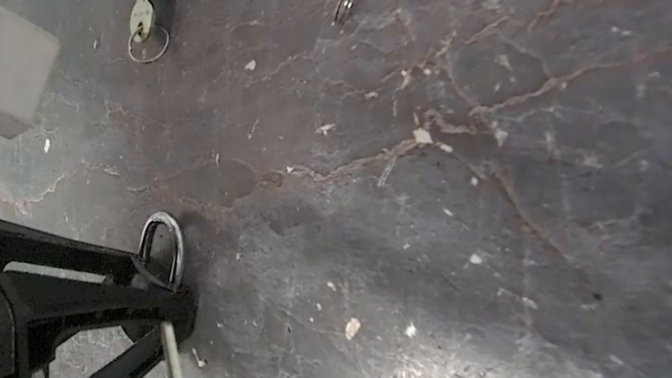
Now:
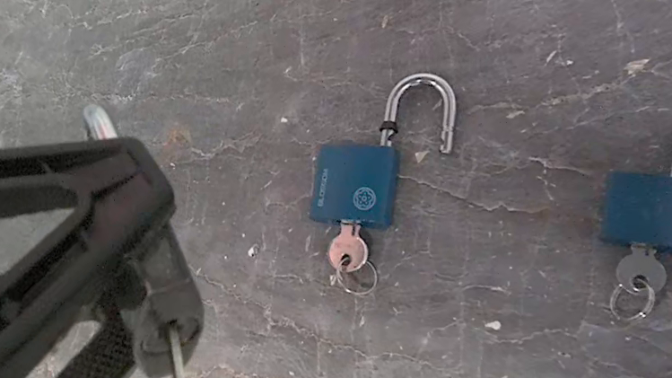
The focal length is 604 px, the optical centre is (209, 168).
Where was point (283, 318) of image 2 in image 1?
[115, 104]
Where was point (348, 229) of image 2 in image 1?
out of view
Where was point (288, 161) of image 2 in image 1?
out of view
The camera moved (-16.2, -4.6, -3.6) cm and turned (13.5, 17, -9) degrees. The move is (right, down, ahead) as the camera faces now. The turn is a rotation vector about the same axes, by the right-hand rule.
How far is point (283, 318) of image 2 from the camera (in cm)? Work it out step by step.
Same point in image 1: (115, 104)
Lens distortion: small, but non-square pixels can throw off triangulation
Estimated depth ≈ 29.5 cm
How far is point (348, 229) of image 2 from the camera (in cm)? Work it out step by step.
Same point in image 1: out of view, so can't triangulate
Estimated depth ≈ 28.2 cm
